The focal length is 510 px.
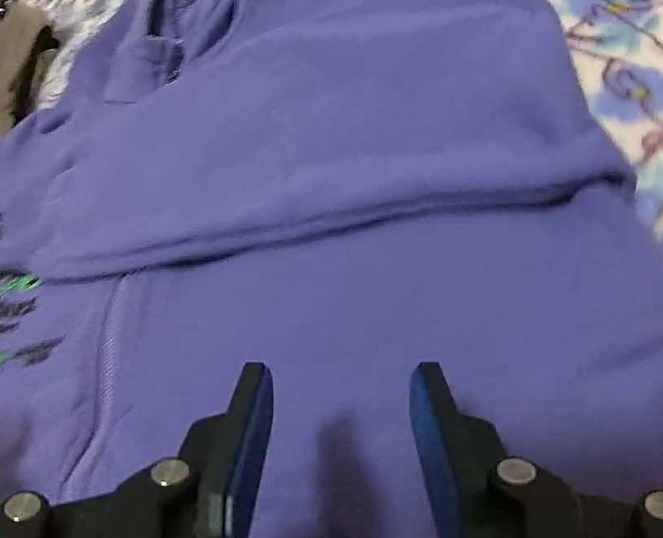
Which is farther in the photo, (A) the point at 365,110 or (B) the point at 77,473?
(A) the point at 365,110

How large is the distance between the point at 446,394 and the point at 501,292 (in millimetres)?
82

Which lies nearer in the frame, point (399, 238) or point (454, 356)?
point (454, 356)

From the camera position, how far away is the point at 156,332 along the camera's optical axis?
0.231 m

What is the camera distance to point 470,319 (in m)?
0.173

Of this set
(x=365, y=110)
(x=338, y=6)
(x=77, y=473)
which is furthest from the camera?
(x=338, y=6)

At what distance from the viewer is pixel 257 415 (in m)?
0.103

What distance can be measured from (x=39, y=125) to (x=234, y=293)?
0.314 m

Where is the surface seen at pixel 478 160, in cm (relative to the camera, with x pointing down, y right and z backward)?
(-4.5, 6.1, -20.1)

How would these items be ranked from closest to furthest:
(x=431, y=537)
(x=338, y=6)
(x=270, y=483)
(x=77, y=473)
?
1. (x=431, y=537)
2. (x=270, y=483)
3. (x=77, y=473)
4. (x=338, y=6)

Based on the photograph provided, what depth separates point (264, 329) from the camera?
0.208m

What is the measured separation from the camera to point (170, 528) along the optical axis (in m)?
0.069

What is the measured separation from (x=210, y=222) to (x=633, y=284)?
189mm

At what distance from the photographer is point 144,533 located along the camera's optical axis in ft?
0.209

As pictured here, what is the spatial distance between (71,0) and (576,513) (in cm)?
76.5

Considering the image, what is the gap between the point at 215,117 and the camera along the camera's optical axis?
0.286m

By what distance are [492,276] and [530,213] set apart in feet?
0.108

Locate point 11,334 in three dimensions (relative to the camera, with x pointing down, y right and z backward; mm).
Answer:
(44, -207, -276)

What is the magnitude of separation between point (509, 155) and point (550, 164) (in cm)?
1.8

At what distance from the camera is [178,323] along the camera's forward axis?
22.9 centimetres

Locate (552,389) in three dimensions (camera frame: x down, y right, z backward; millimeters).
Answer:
(39, 70, -146)

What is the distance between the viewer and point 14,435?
22.6 centimetres

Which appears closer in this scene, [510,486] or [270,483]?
[510,486]
